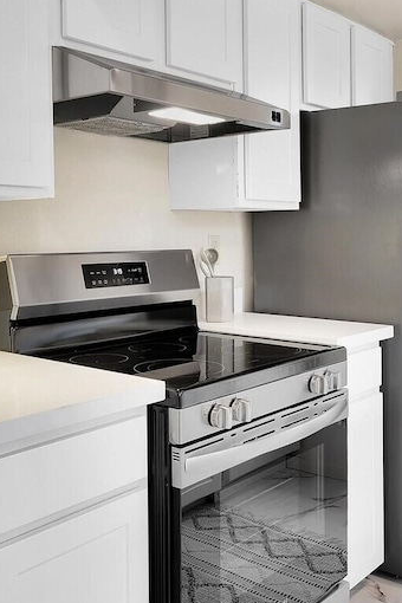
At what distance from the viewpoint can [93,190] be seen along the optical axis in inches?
91.4

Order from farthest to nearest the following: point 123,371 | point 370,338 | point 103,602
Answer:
1. point 370,338
2. point 123,371
3. point 103,602

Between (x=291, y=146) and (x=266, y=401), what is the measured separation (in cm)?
118

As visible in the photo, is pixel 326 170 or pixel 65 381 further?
pixel 326 170

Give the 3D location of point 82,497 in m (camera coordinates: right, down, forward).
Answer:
(-0.23, 0.38, 1.43)

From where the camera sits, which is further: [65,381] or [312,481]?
[312,481]

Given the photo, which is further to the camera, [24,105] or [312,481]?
[312,481]

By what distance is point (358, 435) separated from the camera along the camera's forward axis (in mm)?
2379

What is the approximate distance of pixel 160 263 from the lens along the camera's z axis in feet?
8.03

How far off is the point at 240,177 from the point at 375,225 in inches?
20.5

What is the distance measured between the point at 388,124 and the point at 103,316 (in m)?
1.20

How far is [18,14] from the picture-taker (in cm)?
166

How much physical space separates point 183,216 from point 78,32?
0.97 metres

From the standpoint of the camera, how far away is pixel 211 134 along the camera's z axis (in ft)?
7.95

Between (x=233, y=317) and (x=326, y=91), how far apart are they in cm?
95

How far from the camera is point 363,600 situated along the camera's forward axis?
247cm

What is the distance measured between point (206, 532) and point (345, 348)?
0.79 meters

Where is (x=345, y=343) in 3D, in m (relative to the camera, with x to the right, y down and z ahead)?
(0.45, 0.13, 2.23)

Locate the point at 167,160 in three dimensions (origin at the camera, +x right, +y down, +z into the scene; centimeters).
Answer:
(-12, -51, 259)

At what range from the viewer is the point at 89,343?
216cm

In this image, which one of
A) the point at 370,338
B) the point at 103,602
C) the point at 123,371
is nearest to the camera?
the point at 103,602

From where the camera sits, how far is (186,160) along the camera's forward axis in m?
2.55

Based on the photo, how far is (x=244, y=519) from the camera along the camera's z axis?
1809mm
